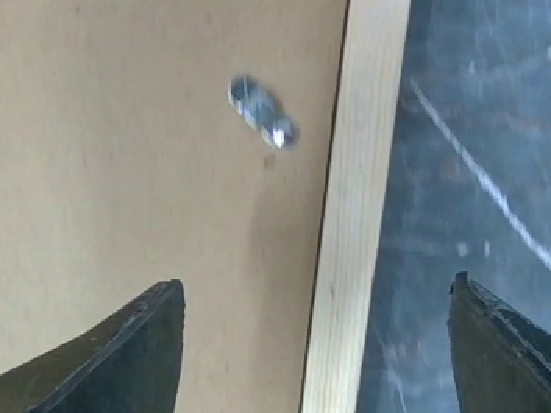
Query: I'd like to know the distance between the surface at <430, 180> and the surface at <528, 349>. In millimetres, please.
Result: The estimated distance from the surface at <528, 349> to the surface at <430, 180> is 98 millimeters.
Query: I'd like to know the distance between the surface at <308, 106> and the surface at <327, 331>. In millimetres, please.
Result: The estimated distance from the surface at <327, 331> to the surface at <308, 106> is 63 millimeters.
Query: I'd like to know the distance between the surface at <476, 250> and the surface at <80, 180>. In millimetres, please.
Result: The estimated distance from the surface at <80, 180> to the surface at <476, 250> is 116 millimeters.
Query: Depth estimate for the surface at <476, 250>, please. In millimetres, please.
Result: The distance between the lens and the surface at <476, 250> is 193 millimeters.
Query: how far away is the surface at <80, 180> from the camera in this shot
In millimetres, please.
Result: Relative to the camera, the surface at <80, 180> sits at a depth of 197 millimeters.
